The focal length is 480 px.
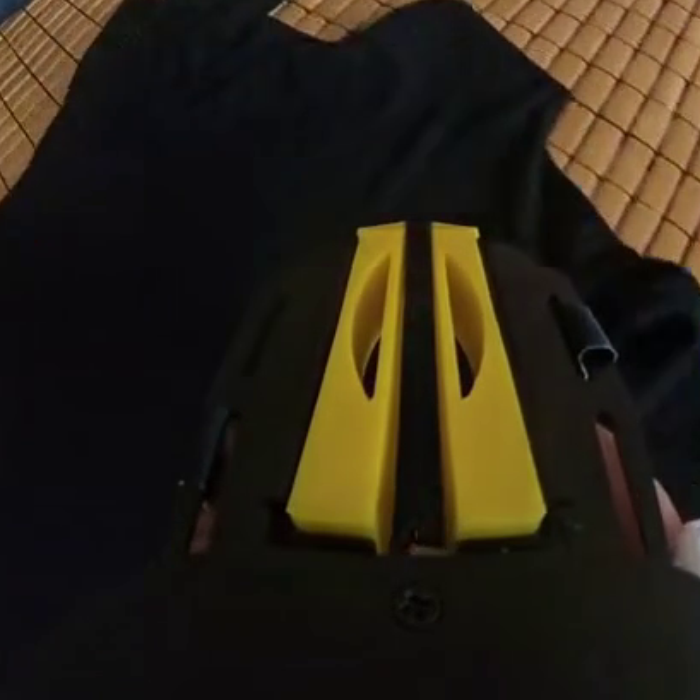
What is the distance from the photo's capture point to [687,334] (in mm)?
191

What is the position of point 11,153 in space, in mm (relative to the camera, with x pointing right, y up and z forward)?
(-281, 137, 316)

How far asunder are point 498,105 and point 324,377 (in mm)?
229

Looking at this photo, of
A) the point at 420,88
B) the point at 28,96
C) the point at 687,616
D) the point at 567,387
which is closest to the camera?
the point at 687,616

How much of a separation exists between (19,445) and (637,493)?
326mm

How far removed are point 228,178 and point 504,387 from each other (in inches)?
9.33

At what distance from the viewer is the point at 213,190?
0.266m

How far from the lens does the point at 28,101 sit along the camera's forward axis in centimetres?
32.4

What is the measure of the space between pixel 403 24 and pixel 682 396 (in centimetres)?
26.4

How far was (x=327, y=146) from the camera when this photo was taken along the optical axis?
0.259 m

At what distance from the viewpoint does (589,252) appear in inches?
8.80

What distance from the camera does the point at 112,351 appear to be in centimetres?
26.4

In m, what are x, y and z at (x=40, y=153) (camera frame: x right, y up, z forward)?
(-0.231, 0.126, 0.292)

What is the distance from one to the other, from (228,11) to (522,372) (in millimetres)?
340

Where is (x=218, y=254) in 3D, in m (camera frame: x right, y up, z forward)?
(-0.074, 0.051, 0.260)

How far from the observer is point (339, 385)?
80 mm

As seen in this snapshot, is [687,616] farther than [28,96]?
No

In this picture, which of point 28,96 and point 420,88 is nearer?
point 420,88

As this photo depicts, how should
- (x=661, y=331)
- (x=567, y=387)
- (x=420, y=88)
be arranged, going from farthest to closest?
(x=420, y=88)
(x=661, y=331)
(x=567, y=387)

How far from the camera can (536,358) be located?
79mm

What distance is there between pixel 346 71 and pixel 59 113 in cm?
21.8

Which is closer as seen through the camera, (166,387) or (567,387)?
(567,387)

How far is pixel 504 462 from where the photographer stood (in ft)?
0.221
